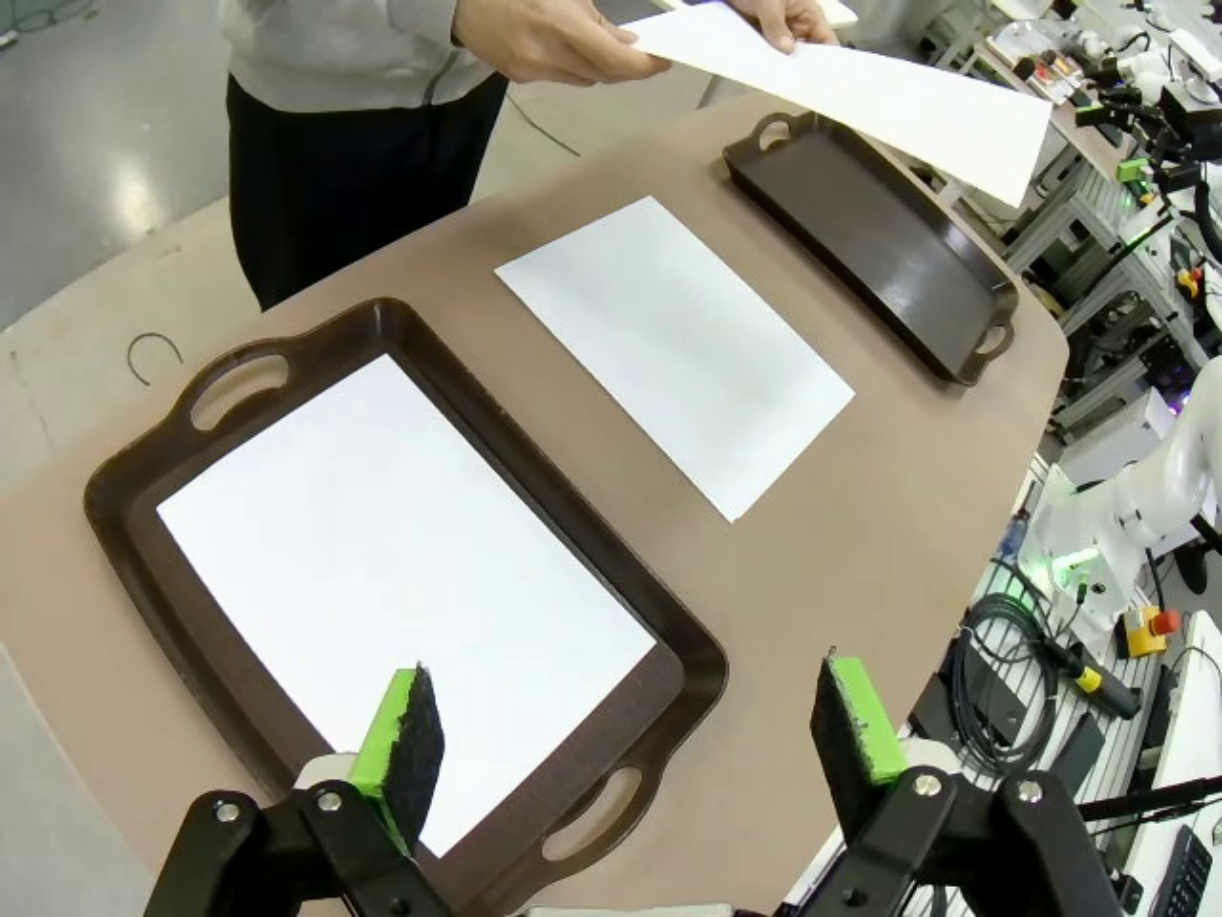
Input: Which one is more distant from the lens: the tray at pixel (892, 247) or the sheet at pixel (684, 344)?
Output: The tray.
Input: How long is the sheet at pixel (684, 344)?
Output: ~11 inches.
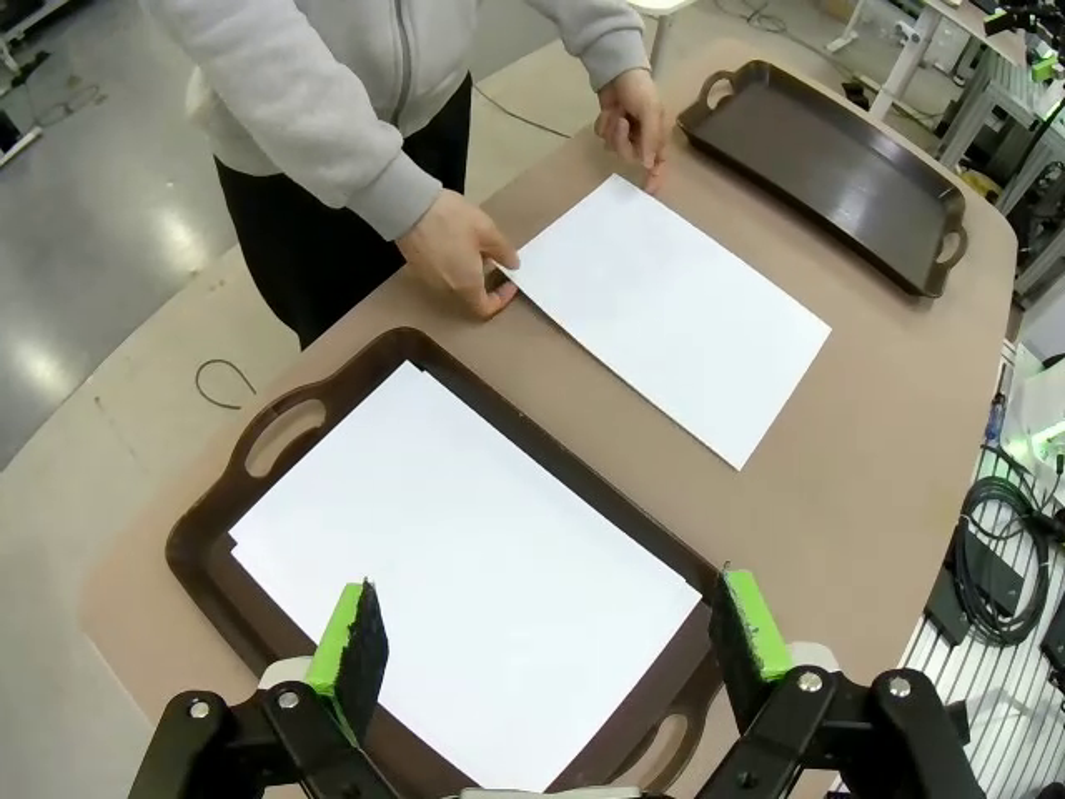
Input: Which one is more distant from the lens: the sheet at pixel (686, 323) or the tray at pixel (759, 120)?
Output: The tray.
